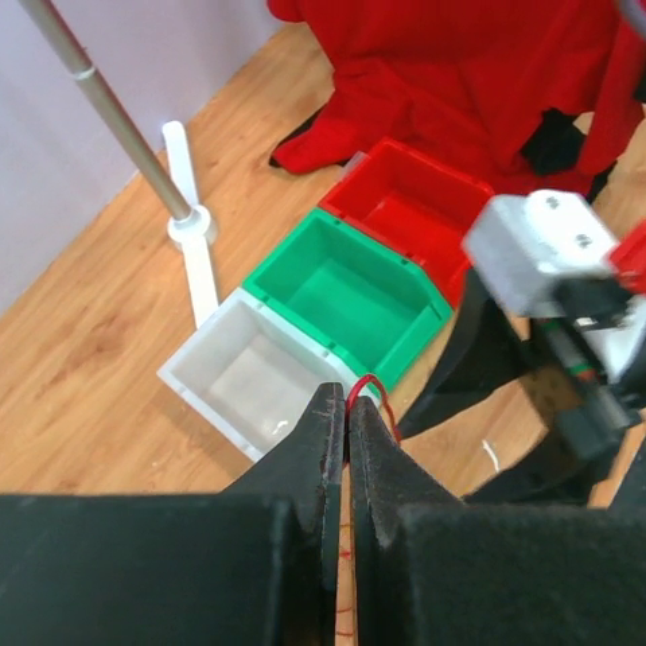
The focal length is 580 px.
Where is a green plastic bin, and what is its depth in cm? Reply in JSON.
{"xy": [333, 281], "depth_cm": 67.1}
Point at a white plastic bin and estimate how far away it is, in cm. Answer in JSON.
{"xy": [249, 366], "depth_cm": 64.0}
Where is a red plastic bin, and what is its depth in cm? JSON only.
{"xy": [408, 201], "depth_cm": 70.1}
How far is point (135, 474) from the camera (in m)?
0.607
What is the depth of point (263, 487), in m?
0.083
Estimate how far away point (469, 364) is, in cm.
29.4
